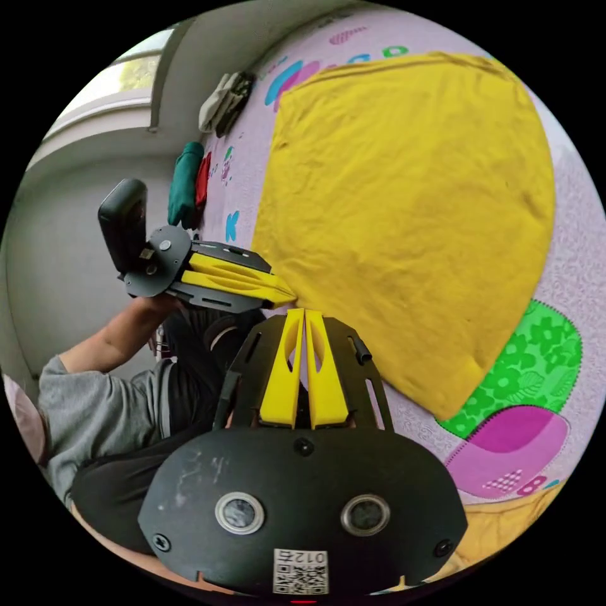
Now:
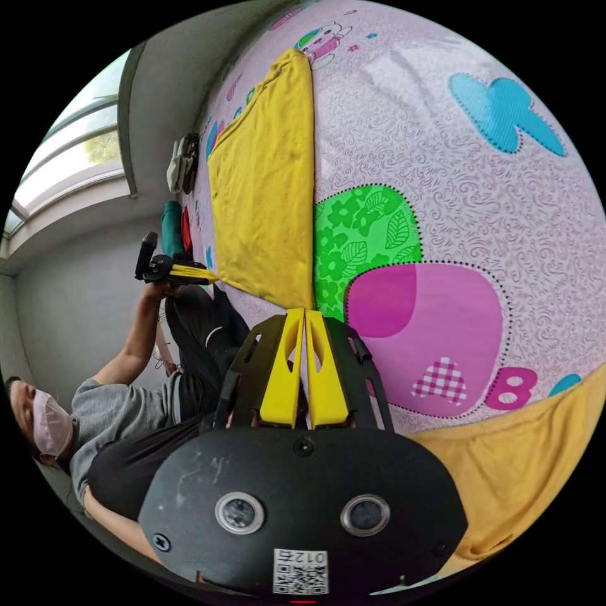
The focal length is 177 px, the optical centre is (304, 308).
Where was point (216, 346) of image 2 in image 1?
[224, 352]
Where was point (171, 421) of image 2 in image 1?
[159, 435]
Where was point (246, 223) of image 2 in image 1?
[374, 225]
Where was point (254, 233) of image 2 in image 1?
[395, 258]
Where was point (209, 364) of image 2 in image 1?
[211, 367]
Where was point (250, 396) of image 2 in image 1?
on the gripper
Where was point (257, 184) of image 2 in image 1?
[435, 178]
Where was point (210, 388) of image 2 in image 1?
[207, 395]
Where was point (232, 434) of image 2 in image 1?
on the gripper
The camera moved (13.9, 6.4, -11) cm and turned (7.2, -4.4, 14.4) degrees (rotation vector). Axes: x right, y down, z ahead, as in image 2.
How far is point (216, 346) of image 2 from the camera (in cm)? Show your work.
Same point in image 1: (224, 352)
Lens distortion: too large to triangulate
Depth by eye ≈ 43.2 cm
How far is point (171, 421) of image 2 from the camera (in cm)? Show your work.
Same point in image 1: (159, 435)
Lens distortion: too large to triangulate
Depth by eye ≈ 33.5 cm
